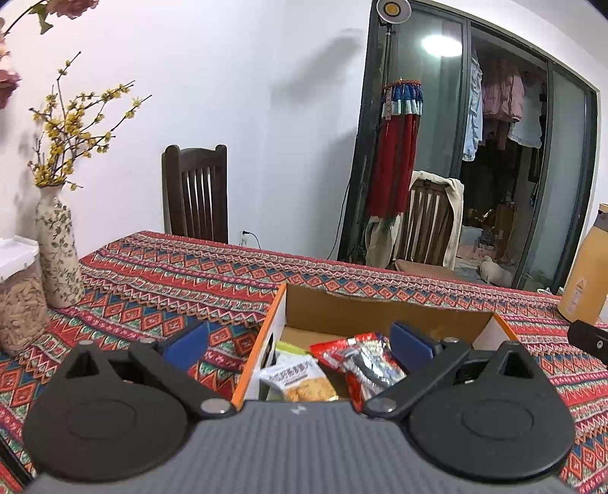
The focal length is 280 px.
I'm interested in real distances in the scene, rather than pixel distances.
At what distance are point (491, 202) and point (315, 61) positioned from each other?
10.260ft

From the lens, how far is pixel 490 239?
10.880 feet

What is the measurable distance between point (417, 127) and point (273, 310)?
1.43 meters

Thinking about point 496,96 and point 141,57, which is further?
point 496,96

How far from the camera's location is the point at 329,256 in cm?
207.0

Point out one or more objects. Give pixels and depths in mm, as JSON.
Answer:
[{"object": "red packet", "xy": [355, 355], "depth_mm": 309}, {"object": "orange-edged cardboard box", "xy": [380, 310], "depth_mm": 380}, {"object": "flowered vase", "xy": [57, 250], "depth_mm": 310}, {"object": "white-and-orange packet", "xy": [298, 379], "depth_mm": 264}]

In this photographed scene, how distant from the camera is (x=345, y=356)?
12.33 inches

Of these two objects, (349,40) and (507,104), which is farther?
(507,104)

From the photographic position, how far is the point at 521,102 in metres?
1.80

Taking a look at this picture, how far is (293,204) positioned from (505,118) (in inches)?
95.36

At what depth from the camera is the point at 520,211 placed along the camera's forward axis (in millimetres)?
2942

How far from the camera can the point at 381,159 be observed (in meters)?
1.43

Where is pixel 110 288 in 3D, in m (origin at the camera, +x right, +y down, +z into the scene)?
(-0.336, 0.061, 0.423)

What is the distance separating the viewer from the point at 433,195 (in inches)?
60.21

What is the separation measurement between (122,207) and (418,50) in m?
2.17

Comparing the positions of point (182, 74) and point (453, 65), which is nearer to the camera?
point (182, 74)

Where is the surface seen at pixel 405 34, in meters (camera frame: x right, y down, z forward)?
(0.787, -1.633, 1.538)

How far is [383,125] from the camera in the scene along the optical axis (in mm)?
1401
